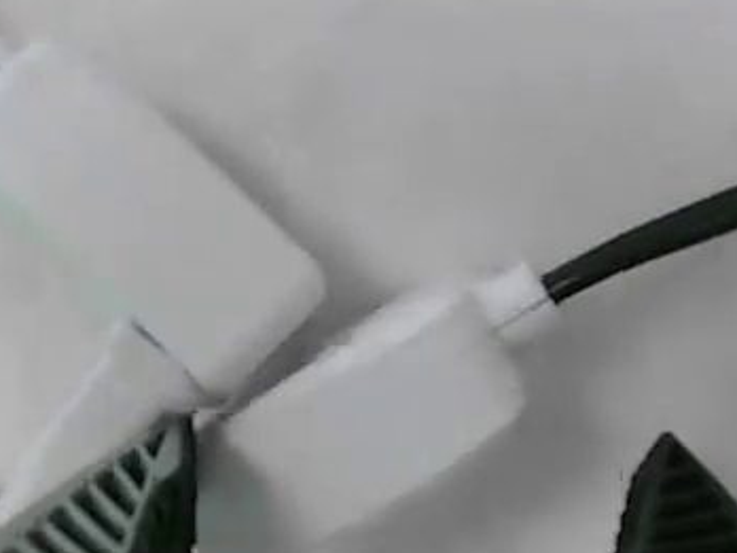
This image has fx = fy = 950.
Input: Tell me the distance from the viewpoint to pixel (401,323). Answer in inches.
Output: 5.3 in
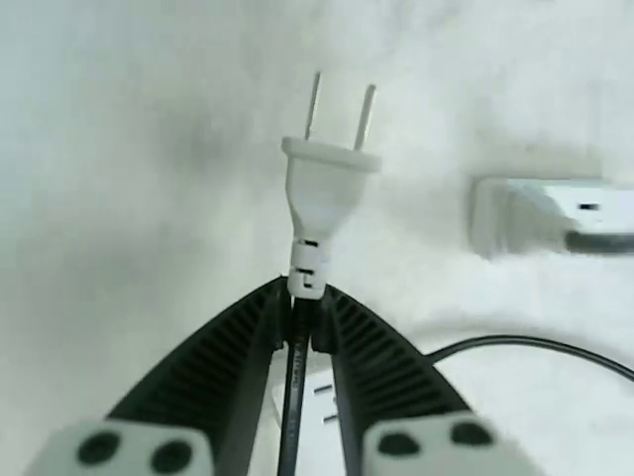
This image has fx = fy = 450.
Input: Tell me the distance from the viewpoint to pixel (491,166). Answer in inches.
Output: 6.2 in
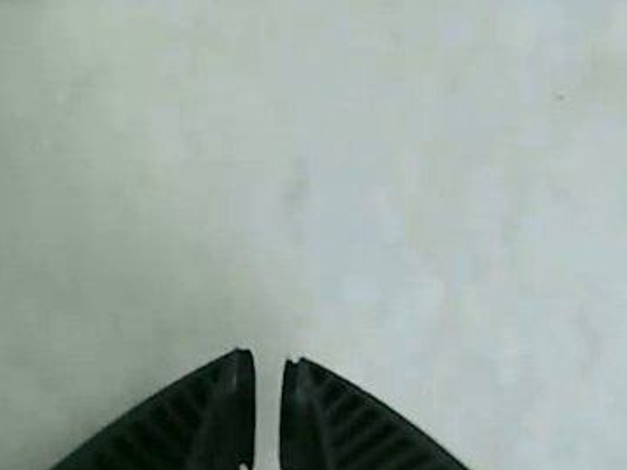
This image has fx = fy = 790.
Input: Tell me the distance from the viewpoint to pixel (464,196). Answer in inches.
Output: 6.2 in
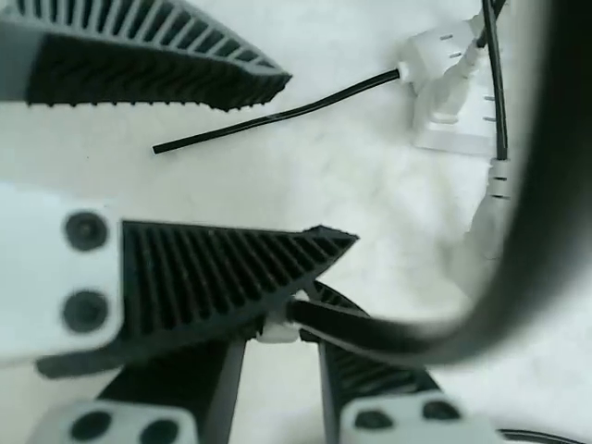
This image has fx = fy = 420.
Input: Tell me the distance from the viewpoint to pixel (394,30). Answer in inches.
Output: 9.0 in
